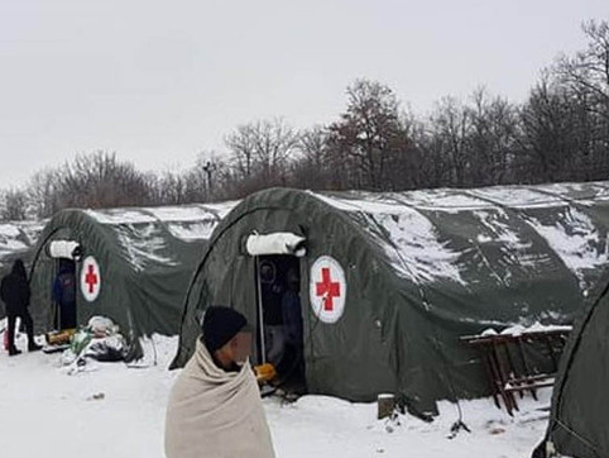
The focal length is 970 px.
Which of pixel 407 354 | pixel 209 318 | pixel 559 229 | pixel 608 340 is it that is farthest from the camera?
pixel 559 229

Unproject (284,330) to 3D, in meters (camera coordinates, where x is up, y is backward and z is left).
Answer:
(-1.33, -12.69, 0.26)

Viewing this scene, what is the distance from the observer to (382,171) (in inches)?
2065

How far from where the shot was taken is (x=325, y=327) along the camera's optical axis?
1148 centimetres

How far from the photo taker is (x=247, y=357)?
423 centimetres

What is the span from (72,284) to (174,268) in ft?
7.84

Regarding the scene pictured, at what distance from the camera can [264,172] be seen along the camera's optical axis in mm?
66109

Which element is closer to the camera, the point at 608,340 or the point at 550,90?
the point at 608,340

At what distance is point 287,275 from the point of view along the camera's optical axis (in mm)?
13326

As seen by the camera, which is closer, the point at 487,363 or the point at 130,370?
the point at 487,363

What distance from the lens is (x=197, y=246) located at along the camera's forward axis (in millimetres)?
17787

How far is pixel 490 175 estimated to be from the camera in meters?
51.8

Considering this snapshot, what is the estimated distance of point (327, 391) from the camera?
11.4m

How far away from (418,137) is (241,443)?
2336 inches

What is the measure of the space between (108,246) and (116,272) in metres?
0.62

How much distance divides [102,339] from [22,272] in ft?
8.83

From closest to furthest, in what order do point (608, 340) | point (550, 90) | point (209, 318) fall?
point (209, 318)
point (608, 340)
point (550, 90)

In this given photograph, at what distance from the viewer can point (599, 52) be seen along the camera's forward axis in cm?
4969

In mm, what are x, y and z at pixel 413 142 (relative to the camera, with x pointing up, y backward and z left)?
(5160, -57816, -6498)

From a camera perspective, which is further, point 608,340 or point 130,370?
point 130,370

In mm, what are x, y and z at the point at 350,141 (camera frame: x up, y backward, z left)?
(4909, -54065, -2570)

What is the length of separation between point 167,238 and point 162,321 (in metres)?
1.98

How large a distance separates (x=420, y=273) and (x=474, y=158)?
45.4m
